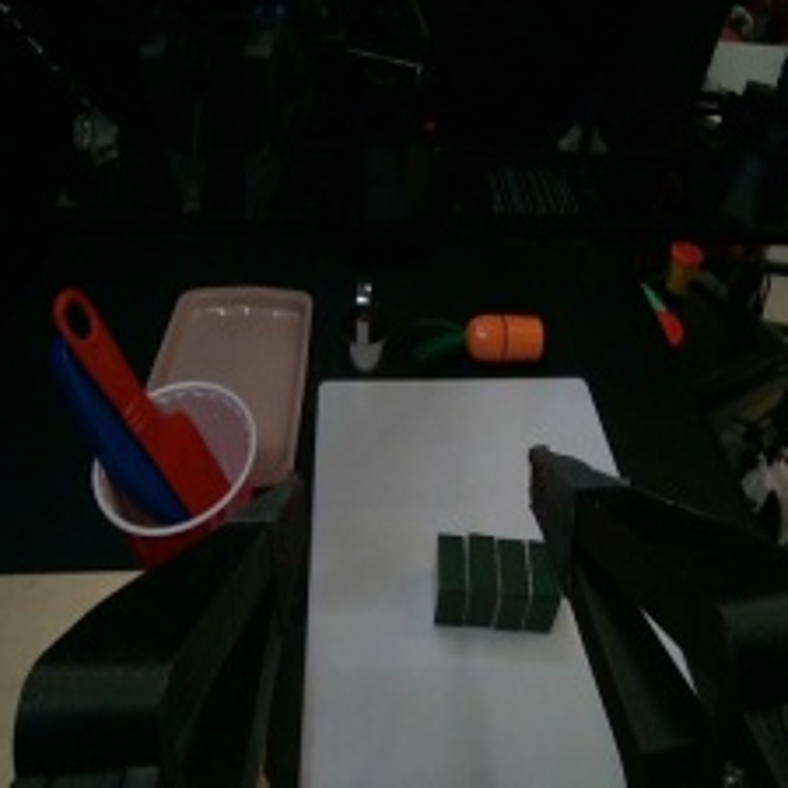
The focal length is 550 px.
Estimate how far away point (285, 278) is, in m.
0.623
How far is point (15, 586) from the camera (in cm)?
27.8
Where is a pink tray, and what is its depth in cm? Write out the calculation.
Pixel: (253, 341)
Endpoints: (152, 374), (302, 391)
Apparent span = √((302 - 152)² + (391 - 374)²) = 151 px
Actual span ≈ 14.1 cm
Distance = focal length × actual span / apparent span = 550 × 14.1 / 151 = 51.4 cm
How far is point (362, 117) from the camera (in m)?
0.644
